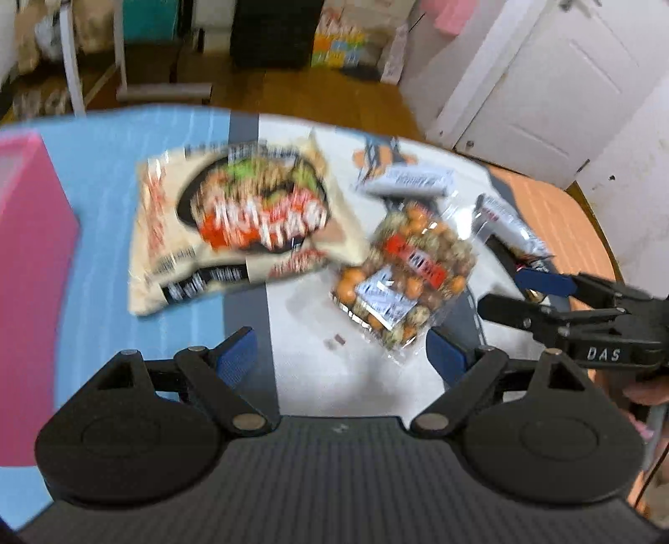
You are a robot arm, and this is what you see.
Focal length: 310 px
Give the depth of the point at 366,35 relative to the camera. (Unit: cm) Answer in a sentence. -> From where the picture was taken, the point at 366,35 is about 128.4 cm away.
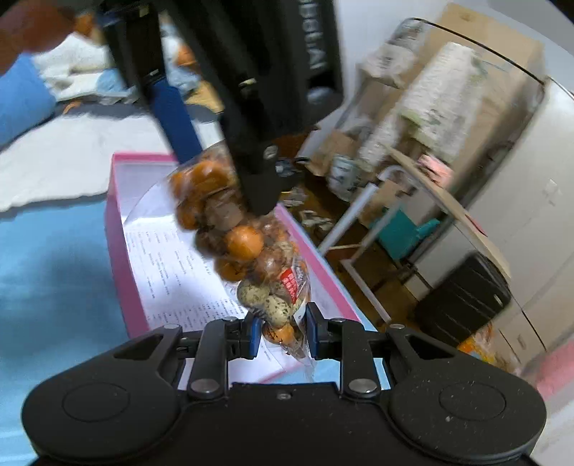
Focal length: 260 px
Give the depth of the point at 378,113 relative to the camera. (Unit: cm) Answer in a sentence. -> From where the picture was taken, the point at 378,113 is about 157.7 cm away.
